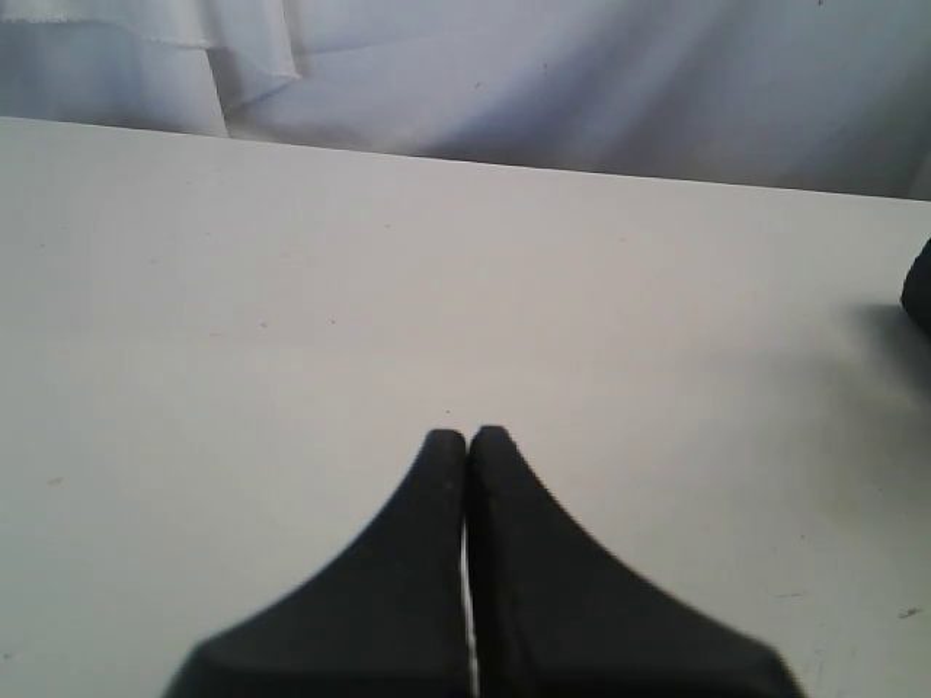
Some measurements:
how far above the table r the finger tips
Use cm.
around 17.0 cm
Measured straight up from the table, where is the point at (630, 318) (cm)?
around 0.0 cm
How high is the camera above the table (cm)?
around 26.3 cm
